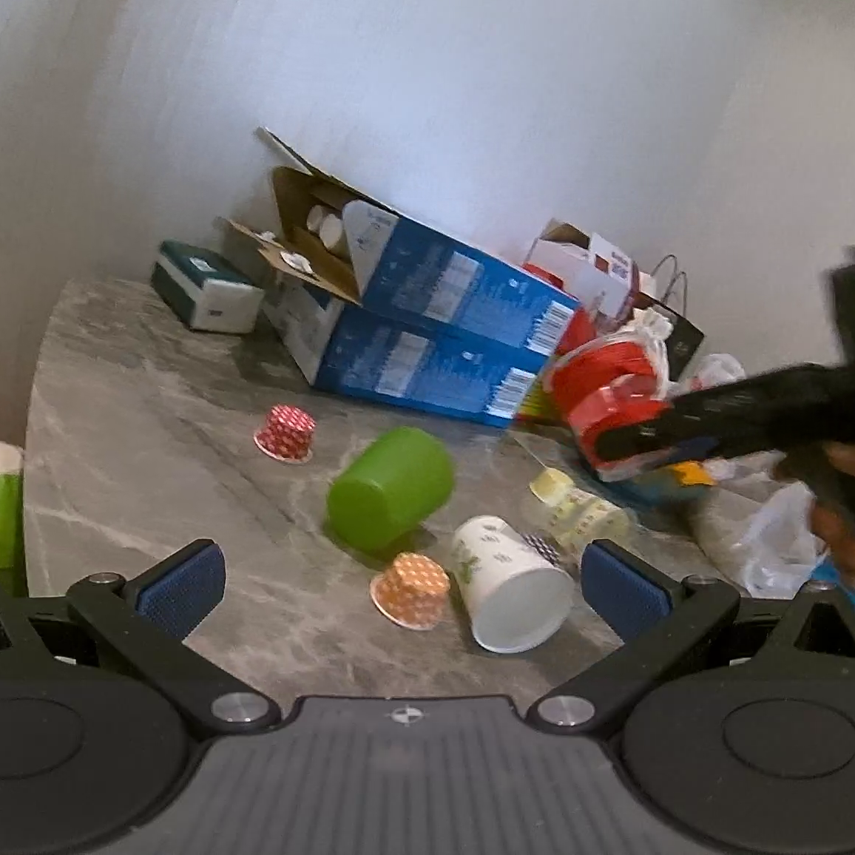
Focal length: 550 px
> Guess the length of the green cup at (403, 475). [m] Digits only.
0.103
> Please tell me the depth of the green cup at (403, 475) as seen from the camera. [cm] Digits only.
38.1
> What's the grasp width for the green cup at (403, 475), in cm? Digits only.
6.4
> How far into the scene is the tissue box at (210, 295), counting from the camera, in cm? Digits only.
58.2
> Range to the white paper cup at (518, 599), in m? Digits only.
0.328
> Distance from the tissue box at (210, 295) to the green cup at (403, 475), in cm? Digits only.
34.3
